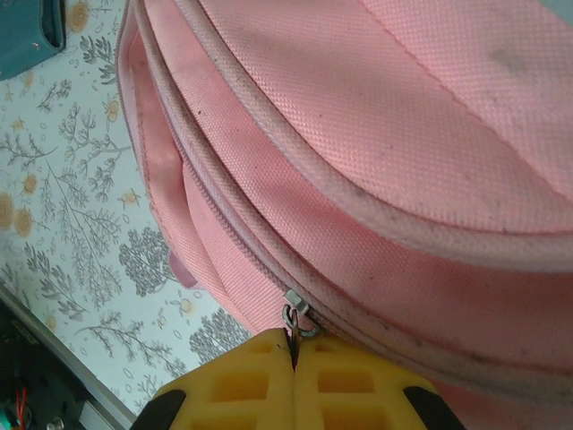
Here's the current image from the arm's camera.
In camera coordinates, pixel (237,388) has a depth of 7.1 cm.
The distance from the camera to pixel (387,204) is 7.7 cm.
Pixel (81,389) has a depth from the camera of 29.0 cm.
In this image, the depth of pixel (265,193) is roughly 9.4 cm.
The actual distance between pixel (81,389) and pixel (340,316) is close to 30.3 cm.
In this photo, of pixel (340,316) and pixel (132,267), the more distant one is pixel (132,267).
